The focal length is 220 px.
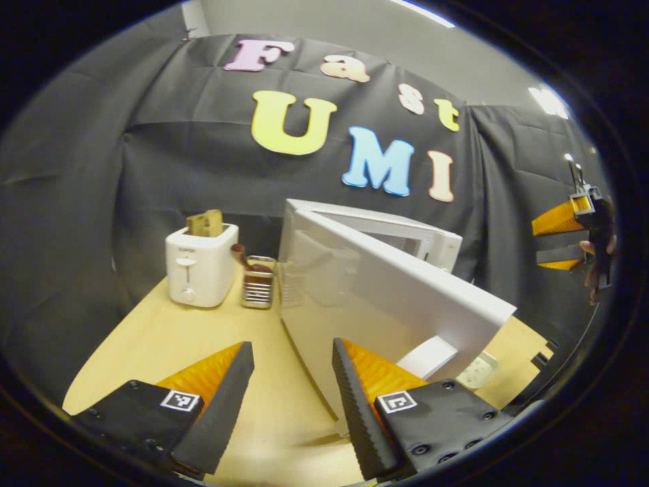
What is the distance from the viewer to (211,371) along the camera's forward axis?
8.5cm

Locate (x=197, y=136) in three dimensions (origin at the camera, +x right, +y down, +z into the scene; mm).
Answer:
(-447, -456, 598)

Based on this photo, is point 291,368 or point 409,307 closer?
point 409,307

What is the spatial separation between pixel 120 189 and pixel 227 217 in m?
0.46

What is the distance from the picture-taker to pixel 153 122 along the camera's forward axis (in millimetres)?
497

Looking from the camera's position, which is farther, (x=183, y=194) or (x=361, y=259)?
(x=183, y=194)

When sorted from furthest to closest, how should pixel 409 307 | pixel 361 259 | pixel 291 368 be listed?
pixel 291 368 > pixel 361 259 > pixel 409 307

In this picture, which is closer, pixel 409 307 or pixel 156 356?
pixel 409 307

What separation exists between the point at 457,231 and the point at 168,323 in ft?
4.56

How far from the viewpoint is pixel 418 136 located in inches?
36.90

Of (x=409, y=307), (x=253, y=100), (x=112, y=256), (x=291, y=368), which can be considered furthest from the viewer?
(x=253, y=100)

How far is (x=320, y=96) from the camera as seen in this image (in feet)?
2.44

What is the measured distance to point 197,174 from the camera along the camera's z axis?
63.8 centimetres

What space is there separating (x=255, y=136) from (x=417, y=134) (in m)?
0.81

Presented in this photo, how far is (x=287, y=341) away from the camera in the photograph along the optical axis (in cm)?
36.1

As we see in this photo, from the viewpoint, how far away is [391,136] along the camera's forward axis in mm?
893

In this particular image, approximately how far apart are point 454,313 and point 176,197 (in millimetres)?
827

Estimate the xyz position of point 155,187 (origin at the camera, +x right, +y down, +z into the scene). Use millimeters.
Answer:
(-595, -240, 574)

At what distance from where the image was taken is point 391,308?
15.7 centimetres

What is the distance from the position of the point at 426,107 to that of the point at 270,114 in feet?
2.95

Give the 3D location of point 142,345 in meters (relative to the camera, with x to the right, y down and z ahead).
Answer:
(-0.288, 0.192, 0.219)

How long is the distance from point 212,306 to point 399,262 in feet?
1.32

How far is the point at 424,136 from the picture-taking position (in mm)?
949
